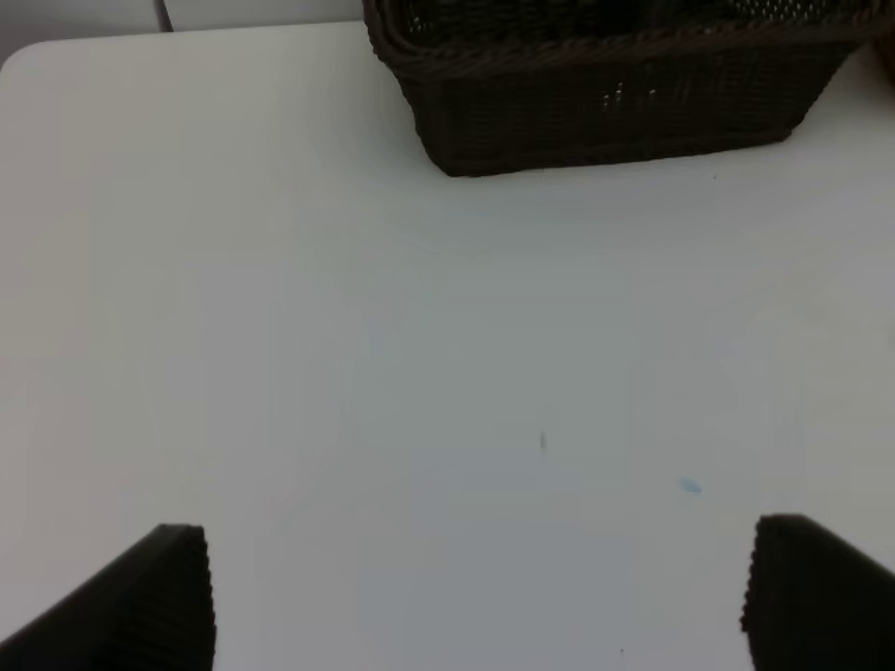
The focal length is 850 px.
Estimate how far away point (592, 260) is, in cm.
49.8
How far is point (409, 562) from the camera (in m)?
0.387
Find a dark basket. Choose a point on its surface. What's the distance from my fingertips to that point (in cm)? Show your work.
Where the fingertips would meet: at (478, 547), depth ≈ 12.4 cm
Dark basket: at (518, 84), depth ≈ 46.7 cm
Ahead = object depth - fingertip depth = 46.7 - 12.4 = 34.3 cm
Right of the fingertips ≈ 3.1 cm
Down from the fingertips ≈ -17.1 cm
Total distance = √(ahead² + right² + down²) = √(34.3² + 3.1² + (-17.1)²) = 38.5 cm
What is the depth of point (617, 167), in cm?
54.6
